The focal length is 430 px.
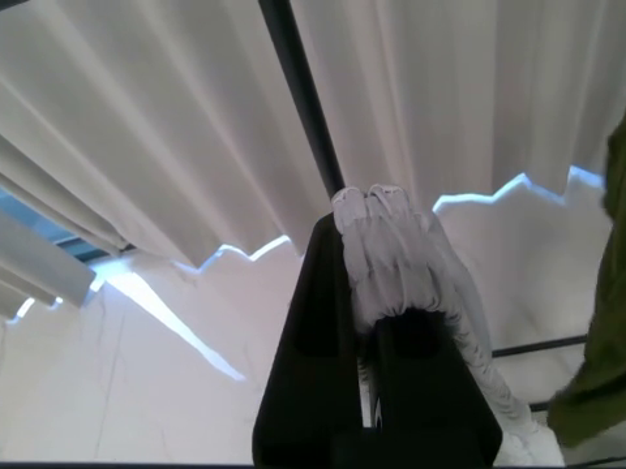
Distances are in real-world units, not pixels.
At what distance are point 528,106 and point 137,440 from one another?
148.4cm

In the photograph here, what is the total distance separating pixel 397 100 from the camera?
1052mm

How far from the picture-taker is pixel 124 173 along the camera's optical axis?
1.21 meters

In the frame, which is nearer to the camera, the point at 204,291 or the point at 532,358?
the point at 532,358

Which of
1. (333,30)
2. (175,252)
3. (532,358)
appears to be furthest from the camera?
(175,252)

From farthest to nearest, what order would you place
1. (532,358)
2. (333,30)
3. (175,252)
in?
(175,252) > (532,358) > (333,30)

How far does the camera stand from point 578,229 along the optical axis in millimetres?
1258

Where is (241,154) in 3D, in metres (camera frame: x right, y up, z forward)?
(-0.196, 0.221, 1.172)

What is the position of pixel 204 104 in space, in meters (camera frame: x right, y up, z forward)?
(-0.274, 0.327, 1.064)

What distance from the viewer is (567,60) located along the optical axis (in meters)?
1.00

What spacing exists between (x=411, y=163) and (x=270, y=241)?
1.908 ft

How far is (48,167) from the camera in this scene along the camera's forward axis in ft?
3.99

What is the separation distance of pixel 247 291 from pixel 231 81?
28.46 inches

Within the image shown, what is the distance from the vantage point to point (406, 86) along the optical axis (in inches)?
40.59

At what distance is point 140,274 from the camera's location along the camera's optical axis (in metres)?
1.64

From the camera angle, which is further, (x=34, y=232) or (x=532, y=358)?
(x=34, y=232)

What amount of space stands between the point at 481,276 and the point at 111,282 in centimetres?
135.8

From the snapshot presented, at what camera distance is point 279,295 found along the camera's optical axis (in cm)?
141.8

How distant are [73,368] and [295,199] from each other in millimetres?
992

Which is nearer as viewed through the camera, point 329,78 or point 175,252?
point 329,78

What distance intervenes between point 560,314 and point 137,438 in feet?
4.18

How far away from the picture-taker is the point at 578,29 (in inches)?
36.95

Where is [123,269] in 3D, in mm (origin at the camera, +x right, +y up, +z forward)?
(-754, -138, 1672)
